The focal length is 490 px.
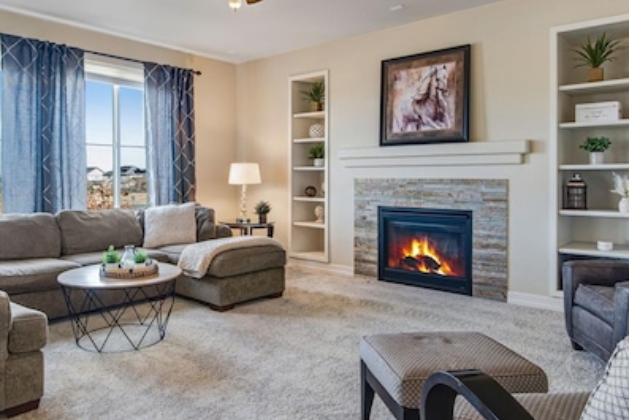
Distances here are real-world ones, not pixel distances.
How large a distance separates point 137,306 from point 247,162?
2998mm

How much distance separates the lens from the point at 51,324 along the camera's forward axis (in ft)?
12.1

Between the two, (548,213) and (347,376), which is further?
(548,213)

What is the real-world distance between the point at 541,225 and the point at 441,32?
2.11 meters

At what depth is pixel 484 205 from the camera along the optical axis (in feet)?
15.9

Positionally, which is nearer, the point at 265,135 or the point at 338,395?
the point at 338,395

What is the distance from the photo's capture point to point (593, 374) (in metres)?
3.07

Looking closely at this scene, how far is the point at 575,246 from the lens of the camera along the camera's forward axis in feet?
14.8

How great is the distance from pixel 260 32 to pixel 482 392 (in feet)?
16.0

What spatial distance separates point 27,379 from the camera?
7.52ft

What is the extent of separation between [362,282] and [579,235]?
2090mm

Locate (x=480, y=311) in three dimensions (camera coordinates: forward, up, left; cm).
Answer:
(442, -86, -141)

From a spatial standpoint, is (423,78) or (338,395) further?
(423,78)

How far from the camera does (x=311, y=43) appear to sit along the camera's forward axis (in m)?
5.87

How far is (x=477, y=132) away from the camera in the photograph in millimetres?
4881

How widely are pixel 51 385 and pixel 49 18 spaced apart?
12.3 feet

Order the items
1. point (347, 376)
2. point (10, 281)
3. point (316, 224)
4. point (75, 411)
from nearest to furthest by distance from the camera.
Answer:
point (75, 411), point (347, 376), point (10, 281), point (316, 224)

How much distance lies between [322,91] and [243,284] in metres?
2.95

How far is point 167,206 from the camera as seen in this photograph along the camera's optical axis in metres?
5.21

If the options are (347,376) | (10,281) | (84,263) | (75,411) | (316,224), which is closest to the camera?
(75,411)

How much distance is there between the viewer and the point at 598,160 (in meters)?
4.33

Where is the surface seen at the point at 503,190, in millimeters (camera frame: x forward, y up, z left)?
(4733, 192, -1733)

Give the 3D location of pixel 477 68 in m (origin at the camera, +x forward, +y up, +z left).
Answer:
(4.82, 1.38, -1.56)
